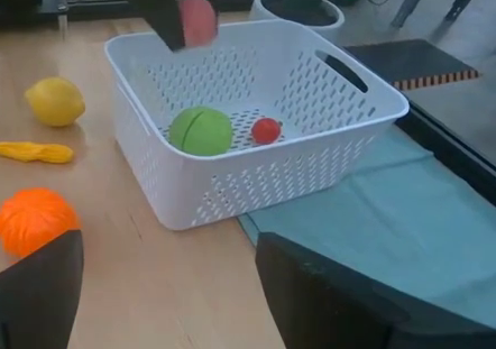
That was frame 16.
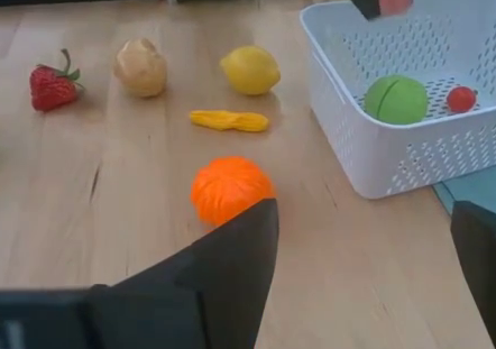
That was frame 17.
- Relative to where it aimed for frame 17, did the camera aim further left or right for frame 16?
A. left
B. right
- B
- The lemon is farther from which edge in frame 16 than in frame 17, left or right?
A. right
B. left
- A
